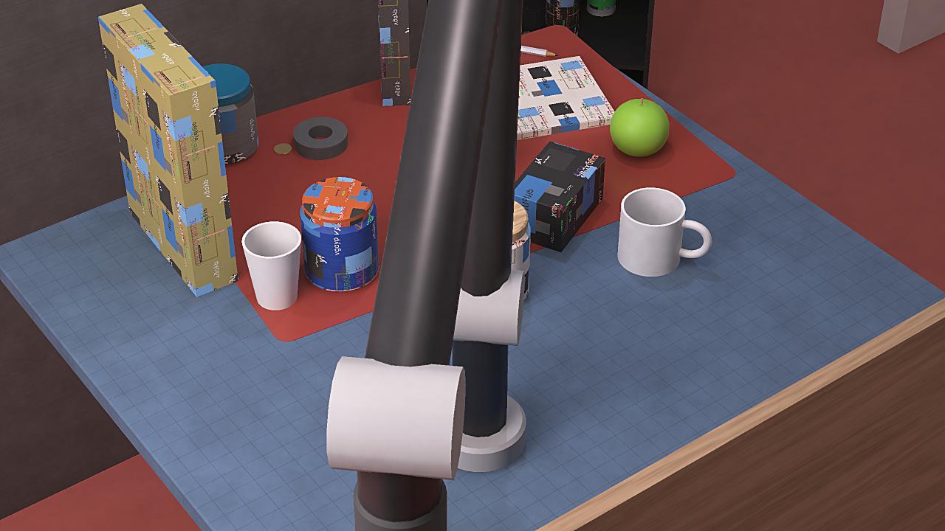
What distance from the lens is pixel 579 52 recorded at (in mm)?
2391

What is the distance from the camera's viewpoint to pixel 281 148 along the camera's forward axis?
2.20 m

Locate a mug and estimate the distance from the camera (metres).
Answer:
(655, 232), 1.964 metres

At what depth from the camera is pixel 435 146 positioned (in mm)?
1198

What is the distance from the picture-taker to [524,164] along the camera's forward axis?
2.18 metres

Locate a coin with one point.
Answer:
(283, 149)

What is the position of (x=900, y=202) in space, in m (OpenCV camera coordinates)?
(0.886, -0.131, 3.460)

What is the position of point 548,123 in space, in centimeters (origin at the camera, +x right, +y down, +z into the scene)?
(10.1, -19.0, 223.4)

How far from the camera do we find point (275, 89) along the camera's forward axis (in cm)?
265.1

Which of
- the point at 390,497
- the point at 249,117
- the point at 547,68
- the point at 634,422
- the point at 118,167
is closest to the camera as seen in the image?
the point at 390,497

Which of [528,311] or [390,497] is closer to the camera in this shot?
[390,497]

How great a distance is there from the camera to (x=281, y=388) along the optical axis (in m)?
1.86

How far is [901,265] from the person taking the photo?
202.5 cm

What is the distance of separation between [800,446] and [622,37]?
1.96m

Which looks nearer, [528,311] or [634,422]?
[634,422]

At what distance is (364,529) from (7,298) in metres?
1.54

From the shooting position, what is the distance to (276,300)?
1.95 m

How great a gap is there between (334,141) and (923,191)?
171.7 centimetres

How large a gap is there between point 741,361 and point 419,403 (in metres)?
0.89
